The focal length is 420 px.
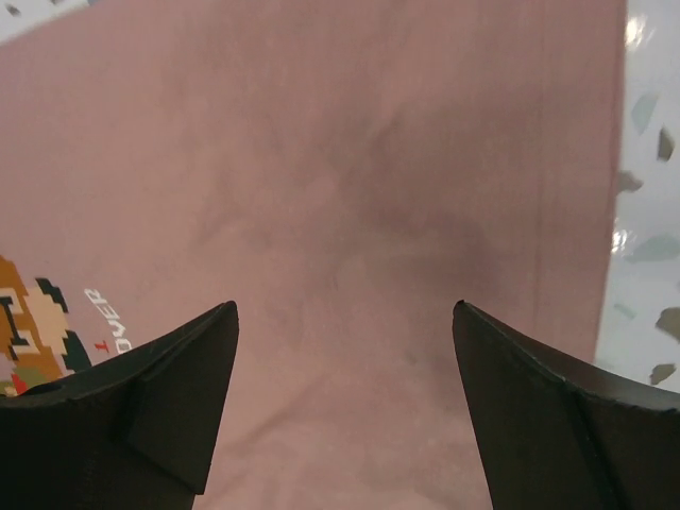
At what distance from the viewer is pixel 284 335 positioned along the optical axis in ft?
0.817

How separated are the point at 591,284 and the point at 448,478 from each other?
0.471ft

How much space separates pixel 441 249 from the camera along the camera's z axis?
20.4 cm

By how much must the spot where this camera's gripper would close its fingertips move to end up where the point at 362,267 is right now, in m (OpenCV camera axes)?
(0.009, -0.015, 0.070)

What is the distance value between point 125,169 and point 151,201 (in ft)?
0.076

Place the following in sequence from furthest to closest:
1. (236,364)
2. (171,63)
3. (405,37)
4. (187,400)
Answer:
1. (236,364)
2. (171,63)
3. (405,37)
4. (187,400)

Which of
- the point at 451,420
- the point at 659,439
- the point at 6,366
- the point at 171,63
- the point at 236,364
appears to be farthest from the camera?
the point at 6,366

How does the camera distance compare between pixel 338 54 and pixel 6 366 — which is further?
pixel 6 366

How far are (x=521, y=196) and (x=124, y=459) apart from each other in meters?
0.174

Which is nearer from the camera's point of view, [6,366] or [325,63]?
[325,63]

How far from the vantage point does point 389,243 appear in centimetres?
21.1

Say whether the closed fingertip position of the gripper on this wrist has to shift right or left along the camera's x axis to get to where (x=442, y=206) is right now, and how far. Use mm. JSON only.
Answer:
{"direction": "right", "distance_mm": 46}

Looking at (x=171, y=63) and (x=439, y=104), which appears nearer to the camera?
(x=439, y=104)

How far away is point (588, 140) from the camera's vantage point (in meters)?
0.171

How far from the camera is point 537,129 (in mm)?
175

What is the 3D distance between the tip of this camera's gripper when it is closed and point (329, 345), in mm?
98

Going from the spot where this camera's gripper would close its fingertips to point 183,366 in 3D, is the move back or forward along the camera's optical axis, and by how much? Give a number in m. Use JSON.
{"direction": "back", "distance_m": 0.050}

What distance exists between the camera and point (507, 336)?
0.351 feet

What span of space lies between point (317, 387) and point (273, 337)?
0.133ft

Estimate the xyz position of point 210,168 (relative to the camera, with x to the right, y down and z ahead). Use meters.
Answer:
(-0.074, -0.050, 0.225)

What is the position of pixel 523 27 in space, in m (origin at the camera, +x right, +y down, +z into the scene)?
(0.069, -0.093, 0.164)

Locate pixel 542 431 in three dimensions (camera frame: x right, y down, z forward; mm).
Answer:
(38, 33, 81)

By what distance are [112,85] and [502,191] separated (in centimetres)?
21.1

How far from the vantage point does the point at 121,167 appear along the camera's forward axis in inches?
9.51

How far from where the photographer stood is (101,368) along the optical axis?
0.088 metres

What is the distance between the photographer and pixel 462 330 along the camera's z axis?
13.8cm
